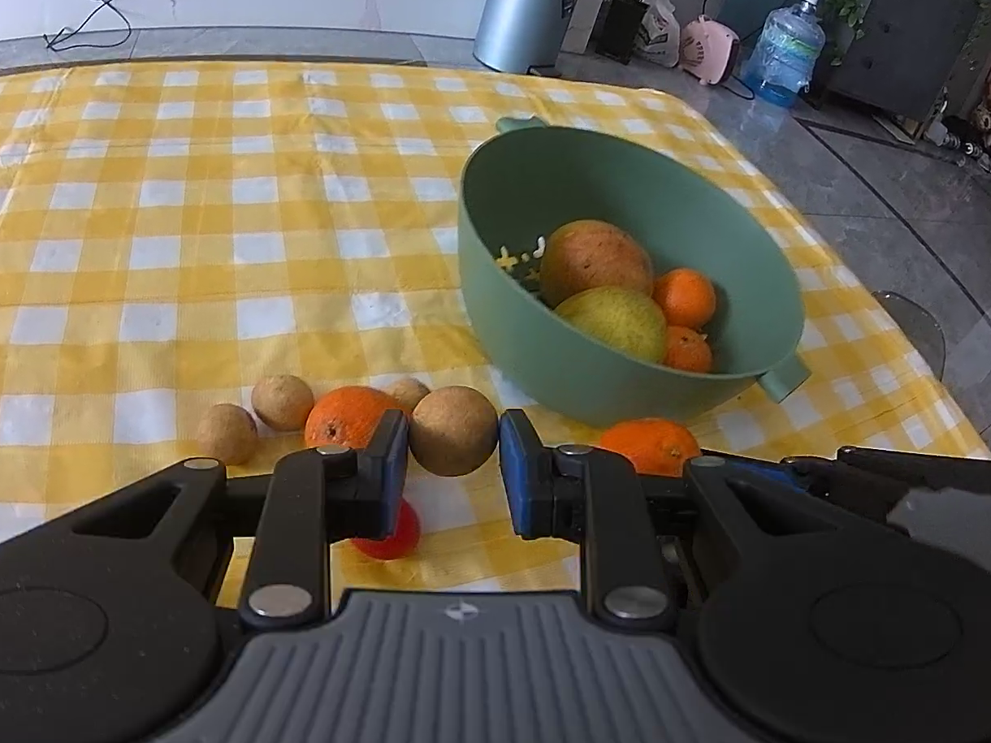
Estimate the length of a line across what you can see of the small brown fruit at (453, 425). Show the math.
Real size ≈ 2.3 cm
Opposite edges: (453, 386), (453, 476)
Apparent size = 476 - 386 = 90 px
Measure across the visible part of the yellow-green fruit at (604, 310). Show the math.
Real size ≈ 4.9 cm
Opposite edges: (573, 296), (664, 337)
Apparent size = sqrt((664 - 573)^2 + (337 - 296)^2) = 100 px
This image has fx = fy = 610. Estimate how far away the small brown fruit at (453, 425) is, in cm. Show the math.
Distance from the camera = focal length * real size / apparent size = 610 * 2.3 / 90 = 15.6 cm
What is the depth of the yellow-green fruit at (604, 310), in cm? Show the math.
Distance from the camera = focal length * real size / apparent size = 610 * 4.9 / 100 = 29.9 cm
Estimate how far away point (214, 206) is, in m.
0.360
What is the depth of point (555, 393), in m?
0.275
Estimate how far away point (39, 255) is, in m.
0.295
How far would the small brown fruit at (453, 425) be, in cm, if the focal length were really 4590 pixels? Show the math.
Distance from the camera = focal length * real size / apparent size = 4590 * 2.3 / 90 = 117.3 cm
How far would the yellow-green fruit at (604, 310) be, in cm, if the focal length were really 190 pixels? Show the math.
Distance from the camera = focal length * real size / apparent size = 190 * 4.9 / 100 = 9.3 cm
